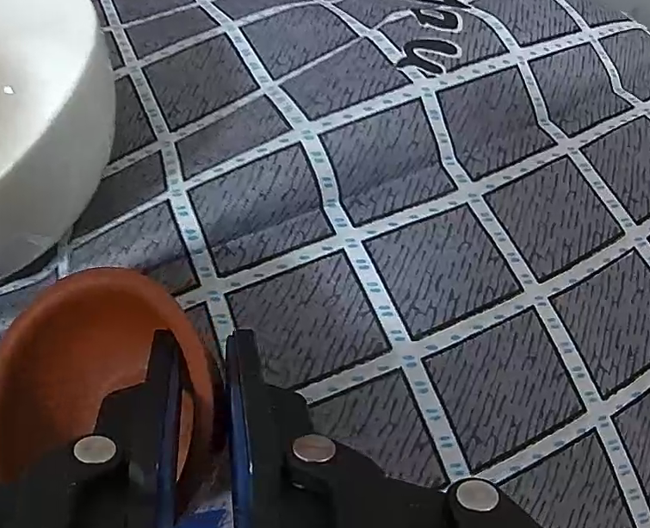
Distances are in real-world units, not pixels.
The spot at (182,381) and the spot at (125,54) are 15.4 cm apart.
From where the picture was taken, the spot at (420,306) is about 14.7 cm away.
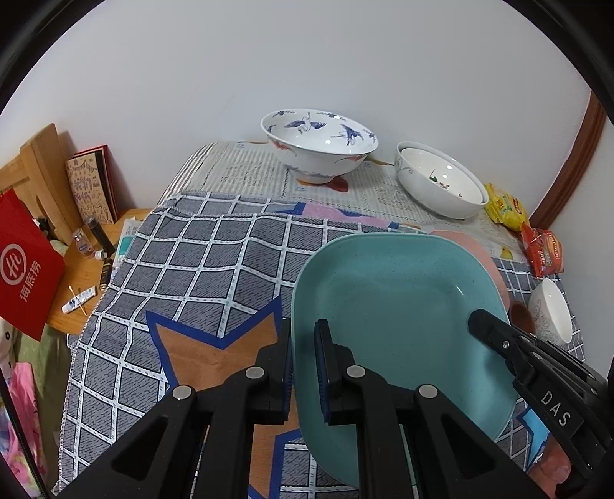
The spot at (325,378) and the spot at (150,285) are 20.7 cm apart.
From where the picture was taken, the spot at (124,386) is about 13.6 cm away.
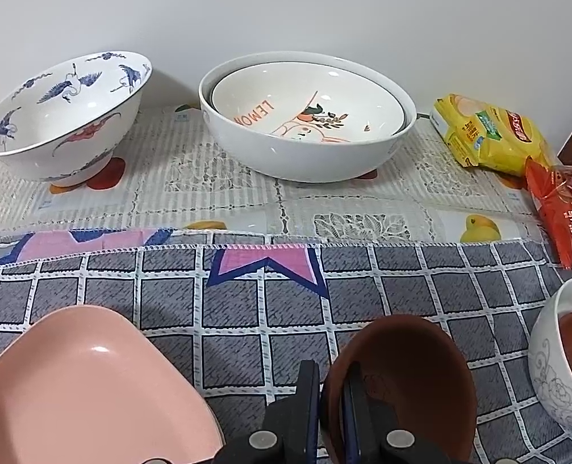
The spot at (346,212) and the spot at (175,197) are 14.2 cm apart.
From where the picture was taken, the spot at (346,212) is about 27.7 cm away.
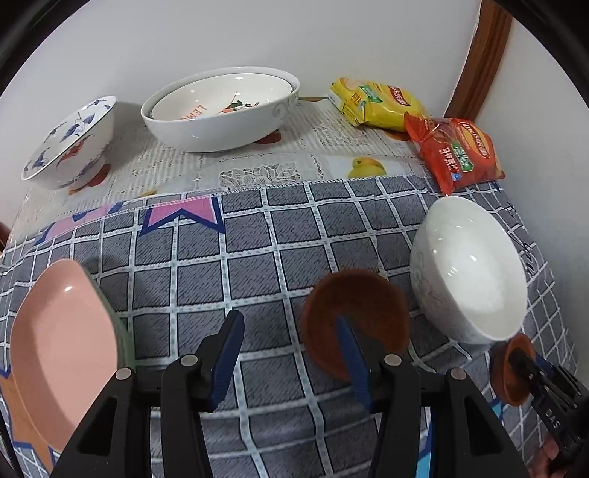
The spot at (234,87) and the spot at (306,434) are 41.0 cm apart.
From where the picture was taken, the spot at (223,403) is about 11.4 cm away.
